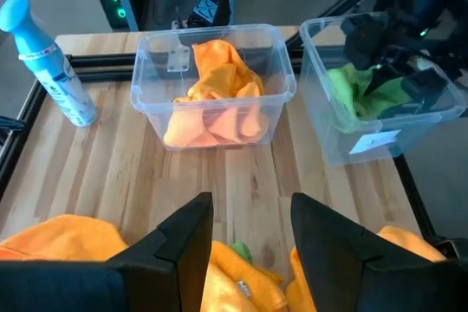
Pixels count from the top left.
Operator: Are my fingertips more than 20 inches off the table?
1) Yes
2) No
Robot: 2
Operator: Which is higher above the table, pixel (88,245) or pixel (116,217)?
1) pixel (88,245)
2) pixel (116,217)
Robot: 1
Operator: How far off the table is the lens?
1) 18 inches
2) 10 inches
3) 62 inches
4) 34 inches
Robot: 1
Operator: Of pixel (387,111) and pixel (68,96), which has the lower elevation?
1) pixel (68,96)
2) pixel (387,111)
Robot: 1
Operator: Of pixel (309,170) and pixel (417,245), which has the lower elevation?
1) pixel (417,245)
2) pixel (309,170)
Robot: 2
